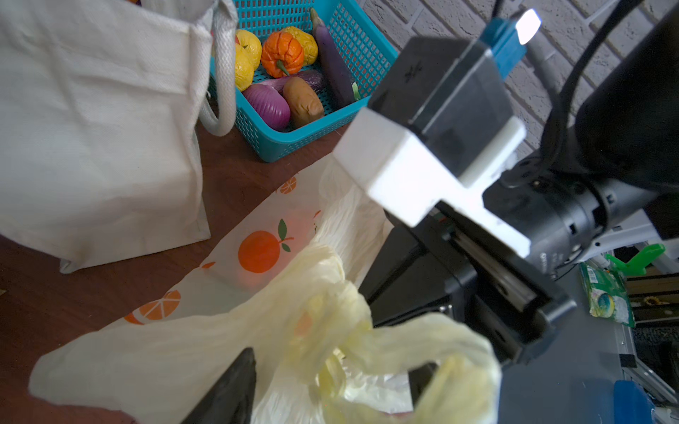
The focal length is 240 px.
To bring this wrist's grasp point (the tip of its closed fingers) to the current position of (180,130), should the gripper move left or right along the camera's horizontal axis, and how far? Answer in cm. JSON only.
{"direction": "left", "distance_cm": 9.4}

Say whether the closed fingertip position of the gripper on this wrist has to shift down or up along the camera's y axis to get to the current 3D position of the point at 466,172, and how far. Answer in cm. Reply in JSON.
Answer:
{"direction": "up", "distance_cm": 6.6}

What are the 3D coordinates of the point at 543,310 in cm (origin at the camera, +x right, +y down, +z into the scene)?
(7.8, 3.1, 8.8)

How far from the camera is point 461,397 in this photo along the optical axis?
6.4 cm

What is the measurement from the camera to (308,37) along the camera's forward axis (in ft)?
1.494

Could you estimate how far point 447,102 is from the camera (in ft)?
0.212

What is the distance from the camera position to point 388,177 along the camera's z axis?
6.9 cm

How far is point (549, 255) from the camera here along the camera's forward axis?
122 millimetres

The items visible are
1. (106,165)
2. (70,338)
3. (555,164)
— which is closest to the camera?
(555,164)

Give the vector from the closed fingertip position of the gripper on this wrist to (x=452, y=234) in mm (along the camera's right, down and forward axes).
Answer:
(62, -44, 30)

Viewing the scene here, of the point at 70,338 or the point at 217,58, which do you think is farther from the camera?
the point at 70,338

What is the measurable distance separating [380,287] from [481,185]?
69mm

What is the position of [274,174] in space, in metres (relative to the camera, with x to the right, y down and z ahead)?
(-0.094, -0.069, 0.381)

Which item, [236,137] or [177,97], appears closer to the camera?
[177,97]

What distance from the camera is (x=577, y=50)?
0.452 metres

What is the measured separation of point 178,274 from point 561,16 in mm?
734

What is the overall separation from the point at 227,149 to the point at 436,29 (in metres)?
0.519

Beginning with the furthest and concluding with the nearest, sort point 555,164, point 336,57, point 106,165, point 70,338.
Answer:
point 336,57, point 70,338, point 106,165, point 555,164

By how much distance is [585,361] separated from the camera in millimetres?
508

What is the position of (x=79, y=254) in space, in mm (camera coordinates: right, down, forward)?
(-237, 29, 222)

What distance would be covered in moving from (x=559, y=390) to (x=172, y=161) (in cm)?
69.9

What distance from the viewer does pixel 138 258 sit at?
267 millimetres

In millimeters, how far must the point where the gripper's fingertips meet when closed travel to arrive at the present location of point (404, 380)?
92

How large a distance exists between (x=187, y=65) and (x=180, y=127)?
0.040 m

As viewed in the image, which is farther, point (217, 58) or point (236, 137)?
point (236, 137)

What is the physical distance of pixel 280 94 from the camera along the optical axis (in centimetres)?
40.2

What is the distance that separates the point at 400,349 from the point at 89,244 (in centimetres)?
29.3
